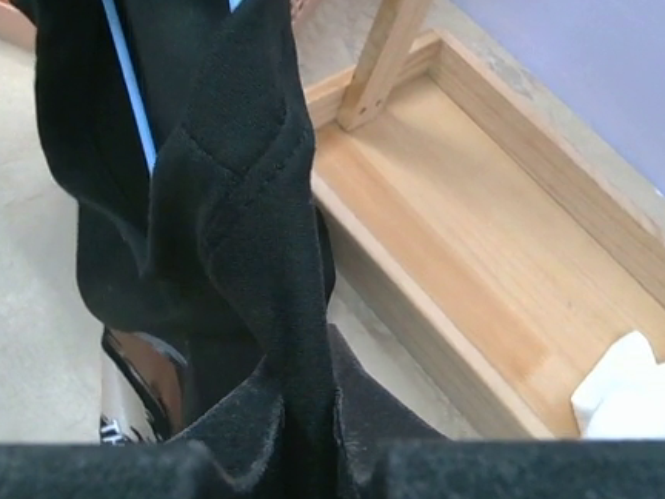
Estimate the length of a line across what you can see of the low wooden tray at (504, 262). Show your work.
Actual size ≈ 32.9 cm
Edges: (310, 87), (597, 357)
Apparent size = sqrt((597 - 310)^2 + (357 - 87)^2) = 394 px
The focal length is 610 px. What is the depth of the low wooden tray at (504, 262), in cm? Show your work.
Depth = focal length * actual size / apparent size = 610 * 32.9 / 394 = 50.9 cm
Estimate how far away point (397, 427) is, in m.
0.085
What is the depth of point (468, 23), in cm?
68.1
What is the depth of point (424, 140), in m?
0.572
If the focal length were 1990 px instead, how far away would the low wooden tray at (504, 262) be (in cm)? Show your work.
Depth = focal length * actual size / apparent size = 1990 * 32.9 / 394 = 166.2 cm
